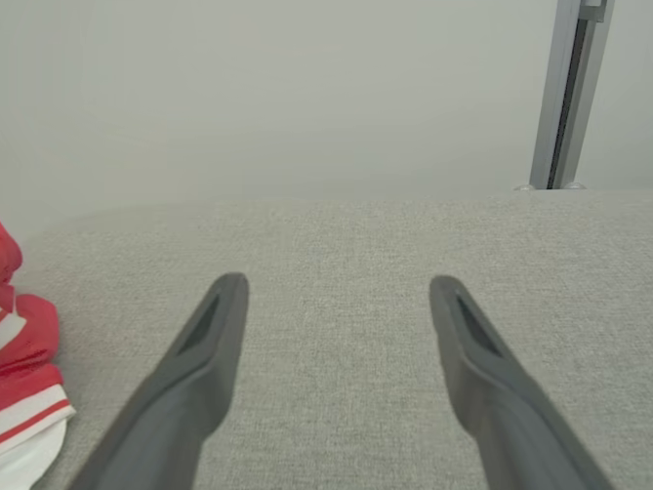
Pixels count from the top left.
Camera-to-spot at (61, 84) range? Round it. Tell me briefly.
Looks like 70 cm.
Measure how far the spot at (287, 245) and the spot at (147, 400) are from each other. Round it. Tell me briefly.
Just about 29 cm.
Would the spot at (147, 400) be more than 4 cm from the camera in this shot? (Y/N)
Y
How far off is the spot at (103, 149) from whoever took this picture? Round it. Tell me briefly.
The depth is 75 cm.
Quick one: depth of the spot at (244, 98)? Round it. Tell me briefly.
Roughly 69 cm from the viewpoint.
